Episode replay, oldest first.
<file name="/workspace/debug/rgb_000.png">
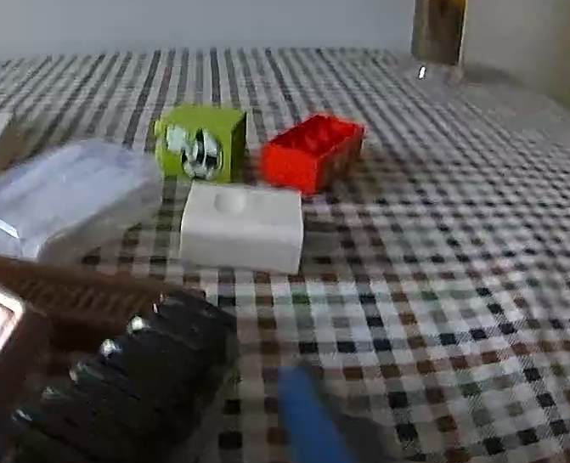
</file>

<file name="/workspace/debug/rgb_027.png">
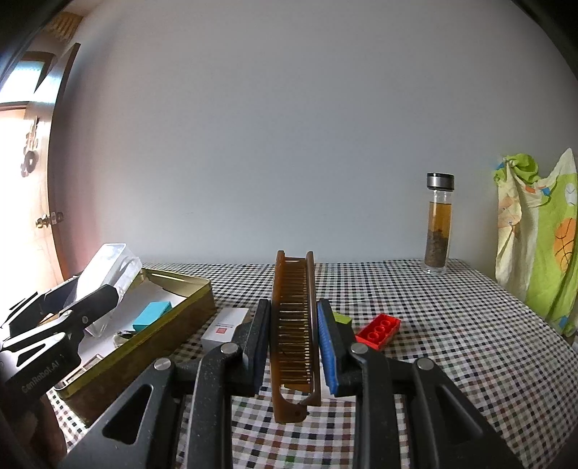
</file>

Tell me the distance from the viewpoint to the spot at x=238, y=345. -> Maybe 7.9 centimeters.
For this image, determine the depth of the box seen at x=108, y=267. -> Around 13.0 centimeters.
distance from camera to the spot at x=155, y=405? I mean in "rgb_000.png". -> About 9.6 centimeters.
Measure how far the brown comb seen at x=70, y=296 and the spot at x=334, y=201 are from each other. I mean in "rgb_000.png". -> Close to 14.6 centimeters.
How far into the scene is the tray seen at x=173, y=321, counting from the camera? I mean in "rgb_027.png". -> Maybe 23.9 centimeters.
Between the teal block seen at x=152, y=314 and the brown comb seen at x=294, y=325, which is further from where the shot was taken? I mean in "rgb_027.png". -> Farther: the teal block
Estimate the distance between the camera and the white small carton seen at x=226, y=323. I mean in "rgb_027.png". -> Around 26.2 centimeters.
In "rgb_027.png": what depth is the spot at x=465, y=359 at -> Roughly 17.7 centimeters from the viewpoint.
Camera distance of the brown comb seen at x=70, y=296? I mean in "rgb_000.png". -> Somewhere near 15.9 centimeters.
